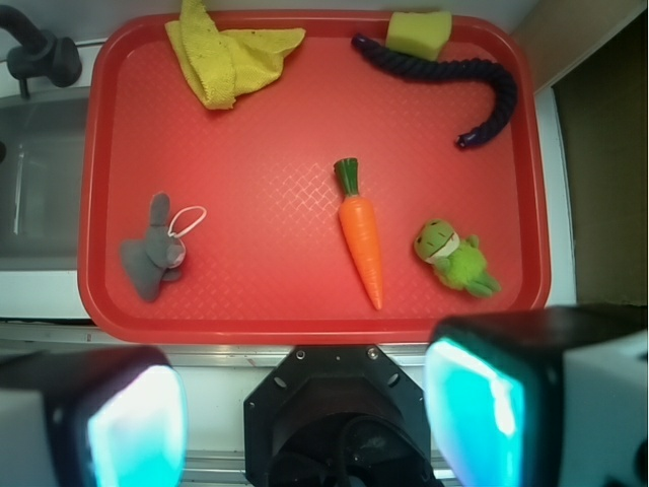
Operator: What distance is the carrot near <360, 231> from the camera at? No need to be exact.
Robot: 0.28 metres
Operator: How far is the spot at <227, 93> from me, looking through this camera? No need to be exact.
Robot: 0.29 metres
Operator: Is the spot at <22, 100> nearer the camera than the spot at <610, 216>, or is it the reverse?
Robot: The spot at <610, 216>
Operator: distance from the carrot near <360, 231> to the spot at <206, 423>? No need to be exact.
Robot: 0.21 metres
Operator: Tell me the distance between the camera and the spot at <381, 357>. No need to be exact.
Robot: 0.28 metres
